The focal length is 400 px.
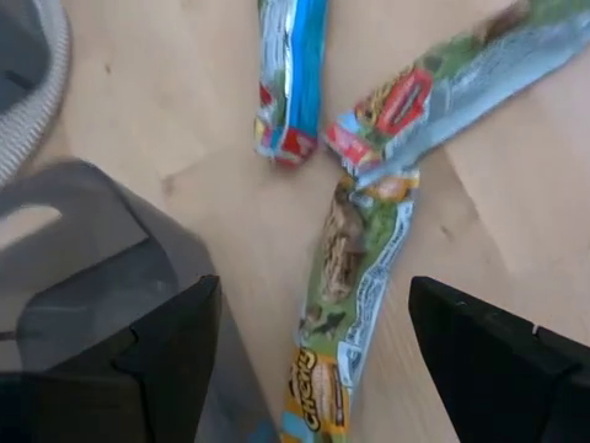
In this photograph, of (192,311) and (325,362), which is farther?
(325,362)

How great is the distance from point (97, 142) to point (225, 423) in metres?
0.171

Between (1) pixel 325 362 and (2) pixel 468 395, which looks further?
(1) pixel 325 362

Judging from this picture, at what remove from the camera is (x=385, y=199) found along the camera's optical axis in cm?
17.6

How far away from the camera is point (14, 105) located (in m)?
0.233

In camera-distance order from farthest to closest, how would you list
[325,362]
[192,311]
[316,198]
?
[316,198], [325,362], [192,311]

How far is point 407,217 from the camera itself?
0.576 ft

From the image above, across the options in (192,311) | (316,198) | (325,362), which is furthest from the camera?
(316,198)

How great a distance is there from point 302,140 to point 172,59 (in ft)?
0.338

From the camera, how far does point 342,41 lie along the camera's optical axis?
211mm

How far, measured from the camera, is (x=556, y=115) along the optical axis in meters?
0.183

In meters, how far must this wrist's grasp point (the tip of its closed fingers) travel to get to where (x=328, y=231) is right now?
0.074

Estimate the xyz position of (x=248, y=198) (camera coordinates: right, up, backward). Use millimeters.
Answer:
(-24, 12, -206)

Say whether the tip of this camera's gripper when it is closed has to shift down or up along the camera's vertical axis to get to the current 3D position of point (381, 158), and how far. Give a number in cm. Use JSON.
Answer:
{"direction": "up", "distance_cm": 4.7}

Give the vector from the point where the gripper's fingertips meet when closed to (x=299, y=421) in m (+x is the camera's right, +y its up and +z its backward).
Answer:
(-0.004, -0.065, -0.057)

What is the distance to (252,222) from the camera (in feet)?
0.669

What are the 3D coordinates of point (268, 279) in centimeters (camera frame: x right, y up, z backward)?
(-1.3, -2.9, -19.7)

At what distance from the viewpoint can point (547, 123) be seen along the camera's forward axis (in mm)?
183

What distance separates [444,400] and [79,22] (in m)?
0.288

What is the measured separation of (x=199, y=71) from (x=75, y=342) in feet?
0.534

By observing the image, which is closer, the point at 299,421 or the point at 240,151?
the point at 299,421

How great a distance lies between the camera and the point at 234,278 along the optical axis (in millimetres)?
200

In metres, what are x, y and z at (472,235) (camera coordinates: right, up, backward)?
(0.080, -0.006, -0.181)

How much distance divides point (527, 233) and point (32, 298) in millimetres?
246

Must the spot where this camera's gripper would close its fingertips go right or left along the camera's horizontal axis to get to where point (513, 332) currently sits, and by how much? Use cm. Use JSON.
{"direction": "right", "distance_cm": 3.3}

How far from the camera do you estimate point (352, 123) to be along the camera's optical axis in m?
0.187

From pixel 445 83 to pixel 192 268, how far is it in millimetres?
147
